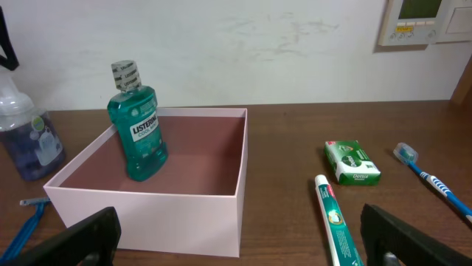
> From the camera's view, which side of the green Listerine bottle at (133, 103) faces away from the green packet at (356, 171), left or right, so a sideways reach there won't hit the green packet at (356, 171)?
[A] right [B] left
B
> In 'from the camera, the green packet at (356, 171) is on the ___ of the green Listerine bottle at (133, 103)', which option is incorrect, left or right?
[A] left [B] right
A
